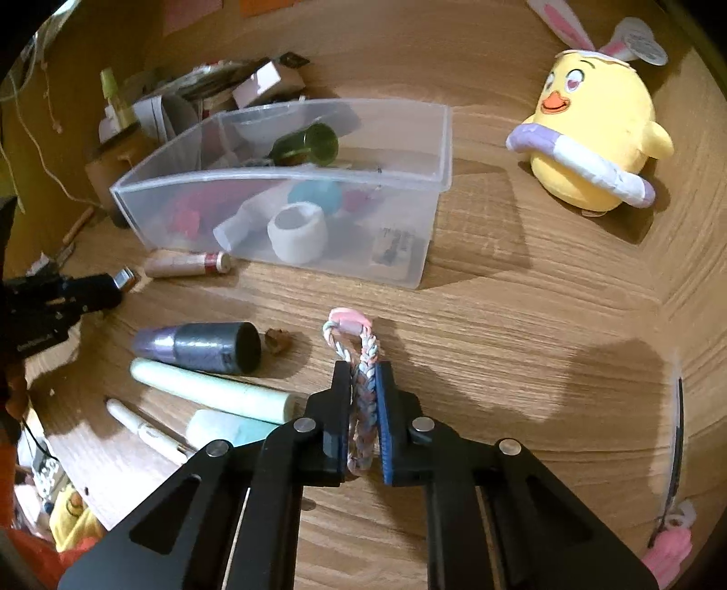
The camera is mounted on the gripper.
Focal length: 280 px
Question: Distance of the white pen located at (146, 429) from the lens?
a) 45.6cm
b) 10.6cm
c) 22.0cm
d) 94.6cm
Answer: b) 10.6cm

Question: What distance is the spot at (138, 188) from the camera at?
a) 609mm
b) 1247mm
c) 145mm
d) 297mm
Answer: c) 145mm

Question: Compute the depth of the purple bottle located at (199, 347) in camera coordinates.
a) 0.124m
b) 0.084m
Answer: a) 0.124m

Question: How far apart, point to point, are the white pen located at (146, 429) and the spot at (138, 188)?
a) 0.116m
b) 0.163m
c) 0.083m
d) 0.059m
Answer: b) 0.163m

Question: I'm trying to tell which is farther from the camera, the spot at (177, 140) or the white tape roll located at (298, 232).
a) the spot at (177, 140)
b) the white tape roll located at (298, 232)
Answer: a) the spot at (177, 140)

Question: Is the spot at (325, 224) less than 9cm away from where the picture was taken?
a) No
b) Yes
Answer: a) No

